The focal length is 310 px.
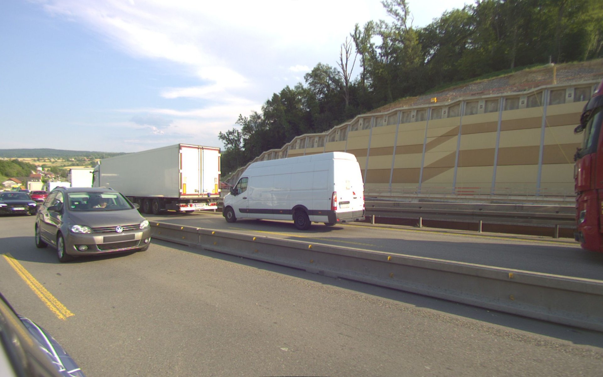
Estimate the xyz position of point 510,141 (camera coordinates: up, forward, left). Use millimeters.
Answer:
(6134, 42865, -29234)

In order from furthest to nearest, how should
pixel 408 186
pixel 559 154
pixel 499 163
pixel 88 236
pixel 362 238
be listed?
pixel 408 186 → pixel 499 163 → pixel 559 154 → pixel 362 238 → pixel 88 236

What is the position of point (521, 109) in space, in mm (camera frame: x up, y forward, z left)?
(10393, 42831, -30725)

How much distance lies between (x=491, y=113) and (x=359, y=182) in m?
43.1

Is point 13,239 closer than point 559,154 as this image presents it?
Yes

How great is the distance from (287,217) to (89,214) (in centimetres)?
638

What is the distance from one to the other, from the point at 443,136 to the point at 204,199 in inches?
1662

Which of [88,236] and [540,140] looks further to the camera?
[540,140]

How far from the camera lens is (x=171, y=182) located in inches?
692

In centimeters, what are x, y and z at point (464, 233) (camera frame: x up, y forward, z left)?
(-148, 1036, -554)

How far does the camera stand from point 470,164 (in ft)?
149

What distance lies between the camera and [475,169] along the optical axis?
148 feet

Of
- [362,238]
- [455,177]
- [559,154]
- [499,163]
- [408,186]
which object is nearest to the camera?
[362,238]

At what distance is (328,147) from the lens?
62341mm

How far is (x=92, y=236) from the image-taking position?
24.0ft

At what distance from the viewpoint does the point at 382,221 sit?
44.8 feet

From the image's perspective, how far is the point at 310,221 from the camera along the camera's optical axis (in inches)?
441

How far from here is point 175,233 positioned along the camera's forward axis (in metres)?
8.96

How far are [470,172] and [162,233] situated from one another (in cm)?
4639

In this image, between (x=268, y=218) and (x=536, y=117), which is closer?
(x=268, y=218)

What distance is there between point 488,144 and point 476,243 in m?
43.0

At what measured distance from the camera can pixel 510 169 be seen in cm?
4239

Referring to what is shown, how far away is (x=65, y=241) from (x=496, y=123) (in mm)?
50970
